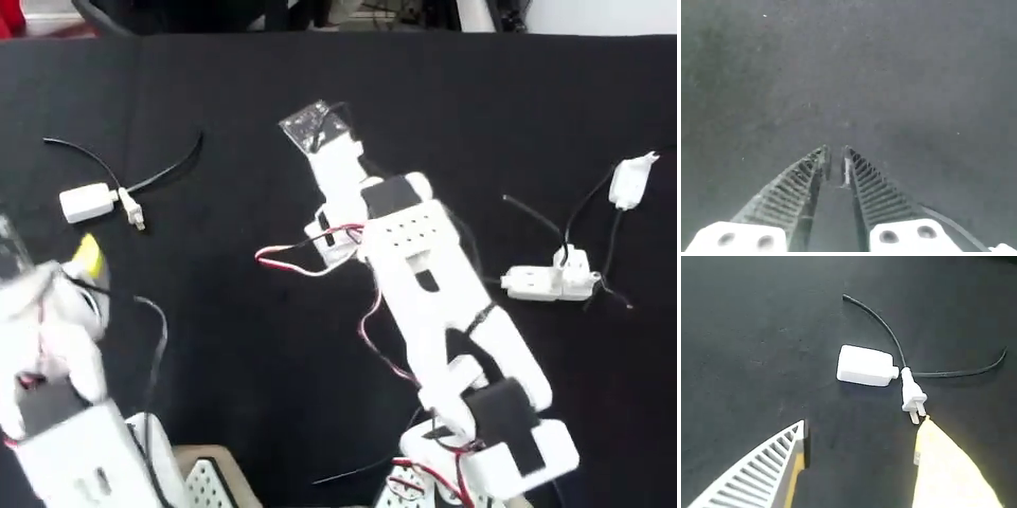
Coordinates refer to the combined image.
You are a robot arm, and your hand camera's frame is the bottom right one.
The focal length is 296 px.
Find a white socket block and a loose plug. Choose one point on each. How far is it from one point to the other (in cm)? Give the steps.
White socket block: at (866, 366), depth ≈ 26.7 cm
Loose plug: at (913, 402), depth ≈ 25.5 cm
Difference across the image ≈ 5.0 cm
Depth difference = 26.7 − 25.5 = 1.2 cm
Distance = √(difference across the image² + depth difference²) = √(5.0² + 1.2²) = 5.1 cm
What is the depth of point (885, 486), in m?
0.23
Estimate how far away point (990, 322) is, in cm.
33.0
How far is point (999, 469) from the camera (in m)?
0.24
